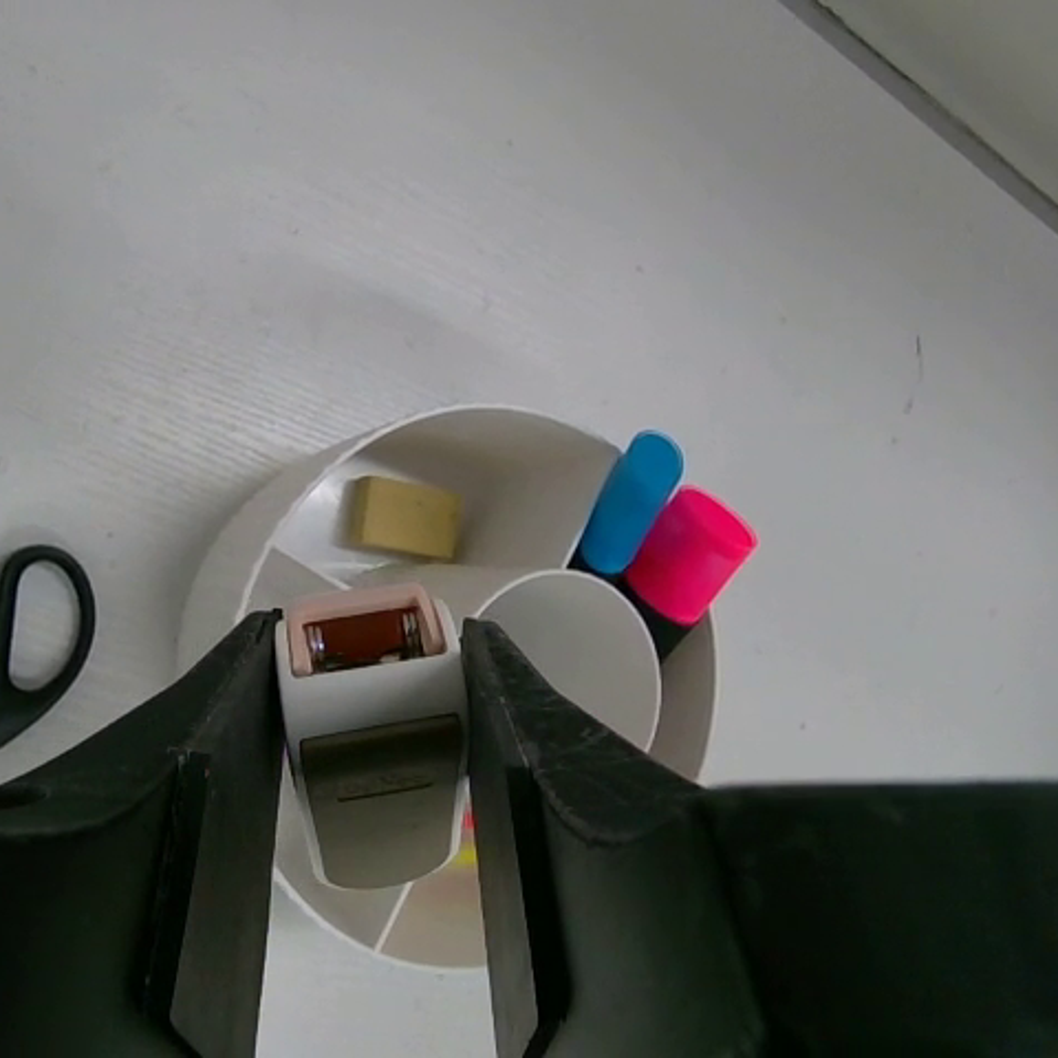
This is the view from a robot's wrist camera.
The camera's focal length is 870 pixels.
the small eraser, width 22 millimetres
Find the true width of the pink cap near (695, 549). 34 millimetres
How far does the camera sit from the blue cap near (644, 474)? 225 millimetres
